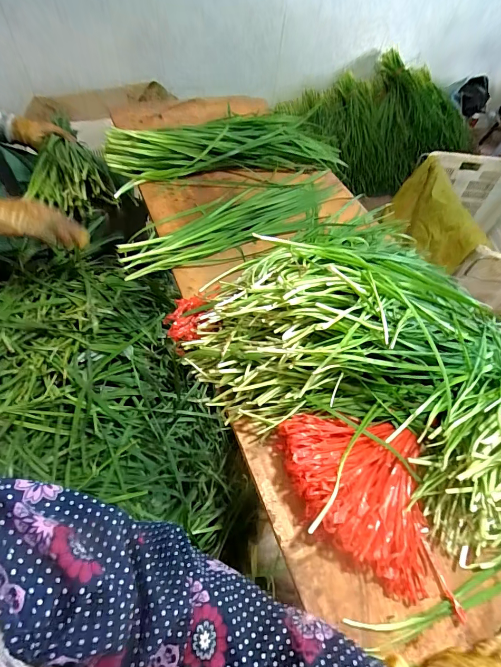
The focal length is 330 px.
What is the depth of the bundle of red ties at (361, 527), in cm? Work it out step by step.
Edges: (278, 426), (464, 621)
True span ≈ 31.0 cm
Span in the image = √((464 - 278)² + (621 - 426)²) = 269 px
Depth = focal length · true span / span in the image = 330 · 31.0 / 269 = 38.0 cm
